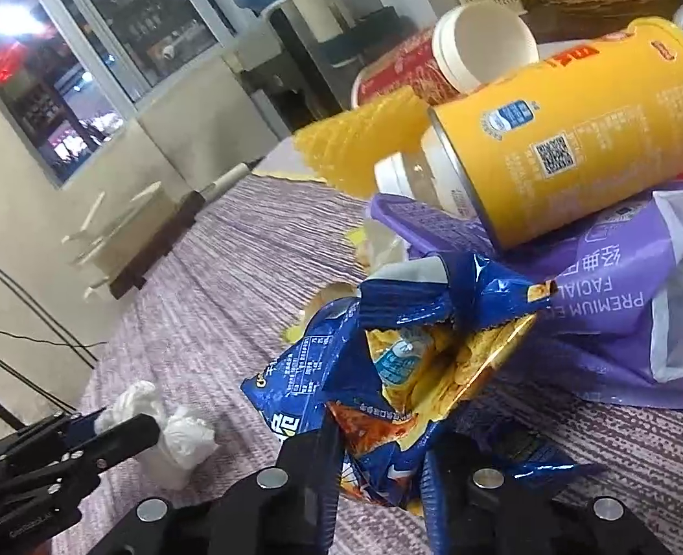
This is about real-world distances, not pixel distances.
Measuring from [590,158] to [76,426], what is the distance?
0.288 m

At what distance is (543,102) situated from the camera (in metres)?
0.113

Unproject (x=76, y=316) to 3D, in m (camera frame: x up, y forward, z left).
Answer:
(-0.100, 0.980, 0.782)

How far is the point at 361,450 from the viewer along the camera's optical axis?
10.0cm

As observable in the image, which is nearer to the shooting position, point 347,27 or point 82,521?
point 82,521

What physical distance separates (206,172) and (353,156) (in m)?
1.005

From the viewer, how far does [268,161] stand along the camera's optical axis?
57.0 cm

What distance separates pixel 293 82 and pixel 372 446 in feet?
3.126

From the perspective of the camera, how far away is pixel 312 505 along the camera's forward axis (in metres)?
0.071

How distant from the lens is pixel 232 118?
109.3 centimetres

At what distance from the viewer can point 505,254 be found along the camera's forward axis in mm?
136

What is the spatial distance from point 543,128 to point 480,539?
0.119 metres

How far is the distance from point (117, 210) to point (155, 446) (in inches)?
38.22

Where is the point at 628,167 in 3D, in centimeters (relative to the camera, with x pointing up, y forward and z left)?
(4.0, 10.7, -9.6)

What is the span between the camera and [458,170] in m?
0.127

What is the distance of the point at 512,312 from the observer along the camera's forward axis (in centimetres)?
8.8

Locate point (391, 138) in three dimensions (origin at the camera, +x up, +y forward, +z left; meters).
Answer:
(0.078, 0.212, -0.027)

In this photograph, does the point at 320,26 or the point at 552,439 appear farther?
the point at 320,26

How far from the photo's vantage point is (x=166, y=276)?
487 mm

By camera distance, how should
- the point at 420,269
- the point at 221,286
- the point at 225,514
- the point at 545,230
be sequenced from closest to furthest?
the point at 225,514 < the point at 420,269 < the point at 545,230 < the point at 221,286

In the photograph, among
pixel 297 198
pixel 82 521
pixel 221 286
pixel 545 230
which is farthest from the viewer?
pixel 297 198

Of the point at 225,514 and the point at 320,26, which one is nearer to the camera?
the point at 225,514

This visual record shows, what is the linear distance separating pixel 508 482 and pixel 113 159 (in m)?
1.194
